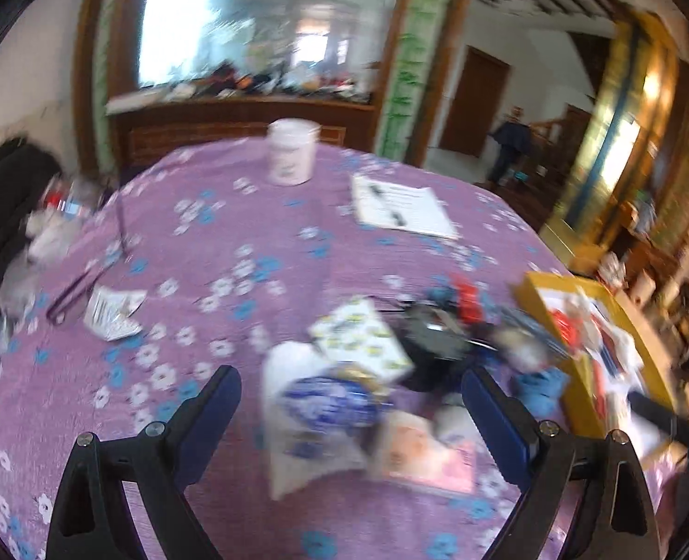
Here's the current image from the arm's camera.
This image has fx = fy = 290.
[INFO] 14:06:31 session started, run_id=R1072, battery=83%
Operator: Check if the purple flowered tablecloth at 204,234 is closer to camera than the black bag at 429,345. Answer in JSON.
Robot: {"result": false}
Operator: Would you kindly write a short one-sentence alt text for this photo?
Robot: A two-fingered gripper reaches over a cluttered table covered with a flowered purple cloth.
Operator: Let me know the depth of the white jar at 290,152. Answer in centimeters. Answer in JSON.
Robot: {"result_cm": 45.7}
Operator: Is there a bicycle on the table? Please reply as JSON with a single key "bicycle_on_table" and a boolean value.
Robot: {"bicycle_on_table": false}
Operator: I'm trying to figure out if the paper sheet at 401,206 or the surface at 597,260 is closer to the camera. Which? Answer in JSON.
Robot: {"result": "paper sheet at 401,206"}
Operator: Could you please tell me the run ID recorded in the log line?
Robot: The run ID recorded in the log line is R1072.
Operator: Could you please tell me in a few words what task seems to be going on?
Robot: Sorting small items on a table
Operator: Which would the camera see as farther away: the pink packet at 427,455 or the white patterned pack at 357,334? Answer in JSON.
Robot: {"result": "white patterned pack"}
